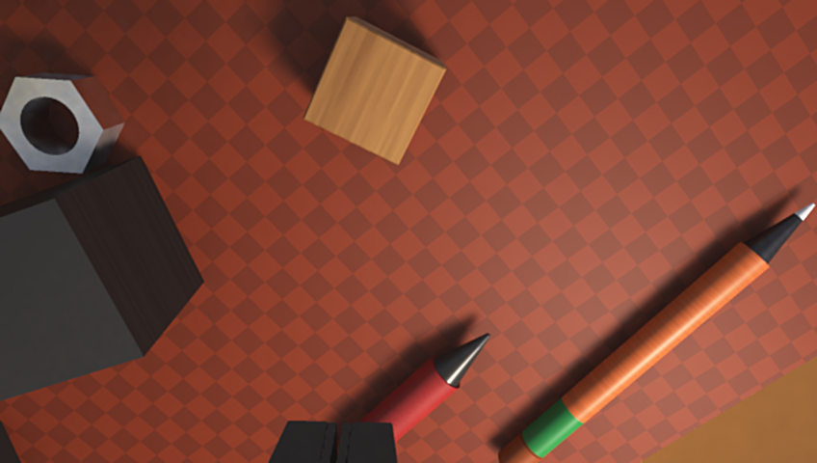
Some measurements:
To point straight at the nut, the robot's hand shifts in its camera picture up.
The pen at <651, 341> sits 124 millimeters from the gripper's fingertips.
Distance from the fingertips to the marker at <426, 388>: 93 millimeters.
Measured along the approach axis, the fingertips are short of the cube at <374, 90> by 66 millimeters.
Relative to the gripper, the block at <88, 277> is on the left.
